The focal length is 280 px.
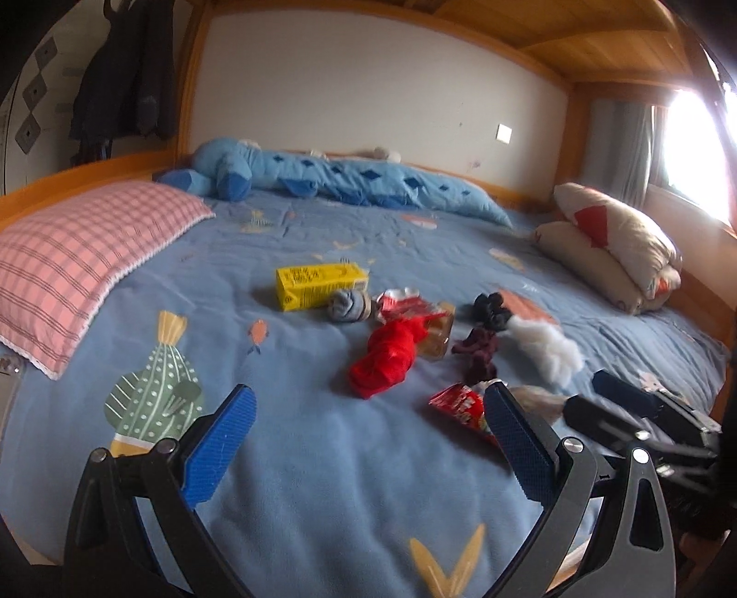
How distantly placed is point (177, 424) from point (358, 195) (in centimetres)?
100.5

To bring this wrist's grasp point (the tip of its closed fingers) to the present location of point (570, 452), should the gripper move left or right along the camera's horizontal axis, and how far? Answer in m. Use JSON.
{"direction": "right", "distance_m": 0.059}

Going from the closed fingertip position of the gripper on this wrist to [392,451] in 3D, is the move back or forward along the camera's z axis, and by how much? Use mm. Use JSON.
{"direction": "forward", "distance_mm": 76}

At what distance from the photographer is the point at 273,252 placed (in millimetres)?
527

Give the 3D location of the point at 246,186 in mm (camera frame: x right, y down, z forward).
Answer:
(-437, -425, 867)

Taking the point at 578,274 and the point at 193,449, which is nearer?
the point at 193,449

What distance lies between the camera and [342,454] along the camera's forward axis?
0.20 meters

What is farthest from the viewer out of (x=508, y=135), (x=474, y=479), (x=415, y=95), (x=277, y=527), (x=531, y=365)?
(x=508, y=135)

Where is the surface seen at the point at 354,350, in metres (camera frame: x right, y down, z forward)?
(-0.017, 0.047, 0.309)

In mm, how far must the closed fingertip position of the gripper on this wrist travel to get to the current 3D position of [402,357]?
125

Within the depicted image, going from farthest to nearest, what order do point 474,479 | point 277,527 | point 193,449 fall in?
point 474,479
point 277,527
point 193,449

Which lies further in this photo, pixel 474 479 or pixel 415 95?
pixel 415 95

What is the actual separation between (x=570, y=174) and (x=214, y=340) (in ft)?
5.98

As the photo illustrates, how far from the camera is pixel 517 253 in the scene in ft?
2.85

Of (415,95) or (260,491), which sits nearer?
(260,491)

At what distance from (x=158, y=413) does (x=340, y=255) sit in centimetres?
45.3

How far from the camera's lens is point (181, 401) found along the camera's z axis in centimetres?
20.2

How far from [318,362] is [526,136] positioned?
163.0 centimetres

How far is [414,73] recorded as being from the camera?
3.167 ft

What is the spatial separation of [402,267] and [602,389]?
0.45 meters

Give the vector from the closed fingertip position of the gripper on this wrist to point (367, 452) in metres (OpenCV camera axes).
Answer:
(-0.002, 0.079, 0.072)

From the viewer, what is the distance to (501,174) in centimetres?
128.8

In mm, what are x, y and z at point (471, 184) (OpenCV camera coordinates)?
(451, -548, 1125)

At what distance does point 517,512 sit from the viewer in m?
0.16

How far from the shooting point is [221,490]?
0.15 m

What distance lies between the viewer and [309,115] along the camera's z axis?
1.01 metres

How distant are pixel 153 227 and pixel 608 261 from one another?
1.20 m
